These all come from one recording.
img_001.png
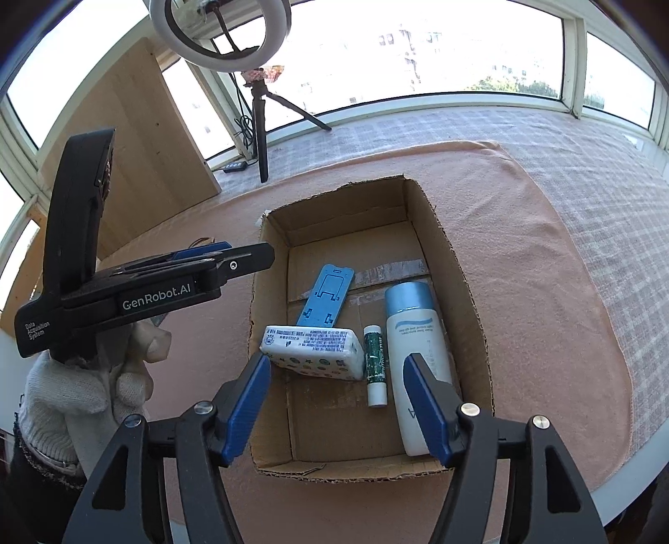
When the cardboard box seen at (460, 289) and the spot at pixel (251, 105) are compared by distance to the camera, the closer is the cardboard box seen at (460, 289).
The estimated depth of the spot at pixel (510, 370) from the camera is 18.5 cm.
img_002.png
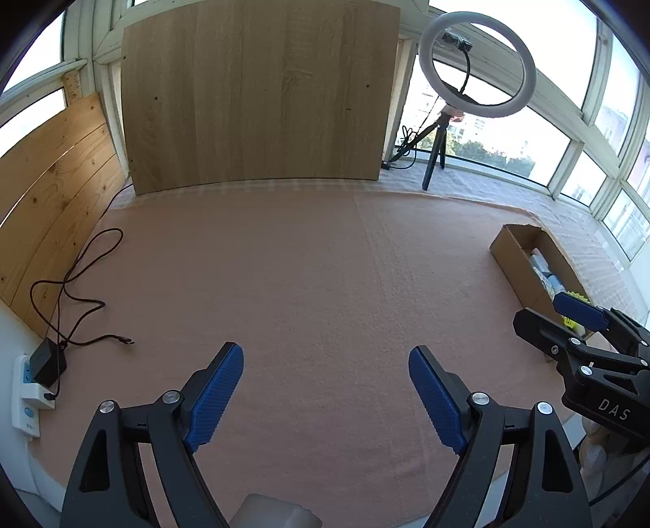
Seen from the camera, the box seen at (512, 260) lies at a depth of 35.3 cm.
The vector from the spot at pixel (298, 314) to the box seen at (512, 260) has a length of 37.5 cm.
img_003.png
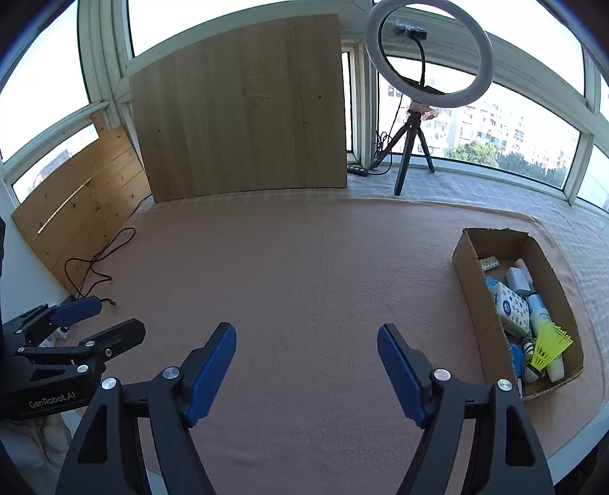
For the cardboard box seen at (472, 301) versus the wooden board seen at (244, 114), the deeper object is the wooden board.
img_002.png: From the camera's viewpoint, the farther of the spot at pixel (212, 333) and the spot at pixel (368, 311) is the spot at pixel (368, 311).
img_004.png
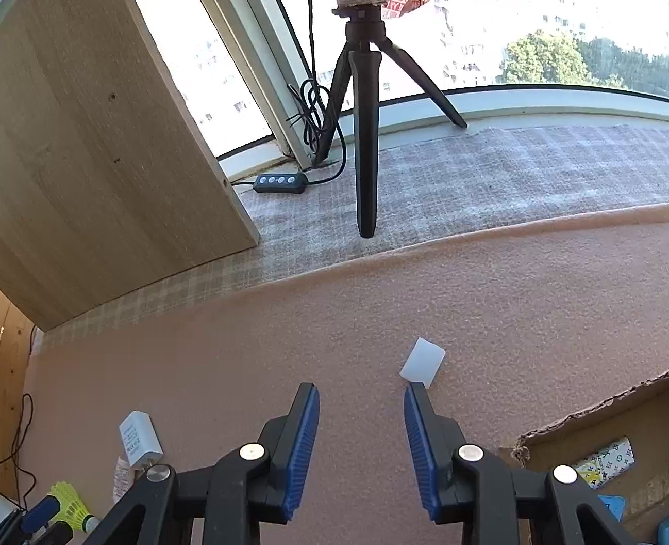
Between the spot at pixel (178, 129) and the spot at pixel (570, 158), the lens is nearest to the spot at pixel (178, 129).
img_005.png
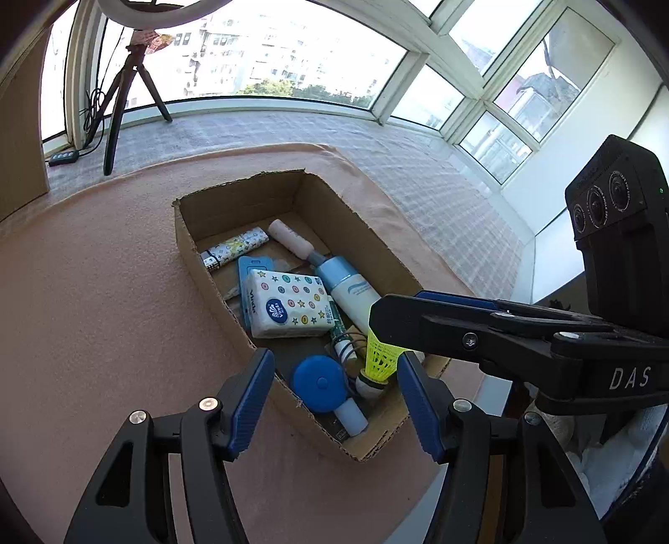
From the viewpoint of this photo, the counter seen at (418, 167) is 67.1 cm away.
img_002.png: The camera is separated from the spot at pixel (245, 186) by 45.5 cm.
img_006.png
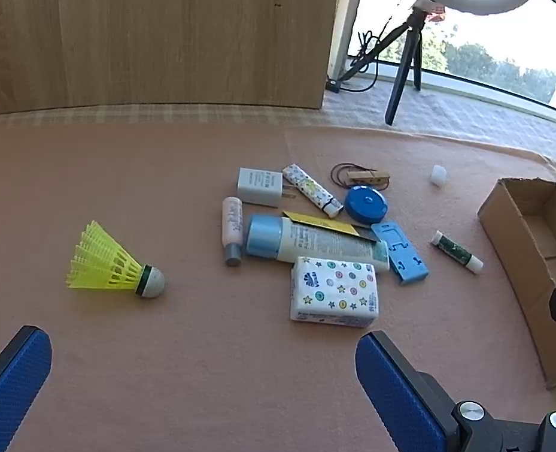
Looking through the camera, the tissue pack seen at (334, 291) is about 30.7 cm away.
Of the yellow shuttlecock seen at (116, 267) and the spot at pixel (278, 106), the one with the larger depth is the spot at pixel (278, 106).
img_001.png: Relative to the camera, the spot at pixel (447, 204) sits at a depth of 29.4 cm.
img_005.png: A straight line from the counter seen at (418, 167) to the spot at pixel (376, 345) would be 64.1 cm long.
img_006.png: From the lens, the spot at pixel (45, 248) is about 30.7 cm away.
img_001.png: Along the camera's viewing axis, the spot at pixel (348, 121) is 48.2 cm out.
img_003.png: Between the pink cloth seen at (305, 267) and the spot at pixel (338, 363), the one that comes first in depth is the spot at pixel (338, 363).
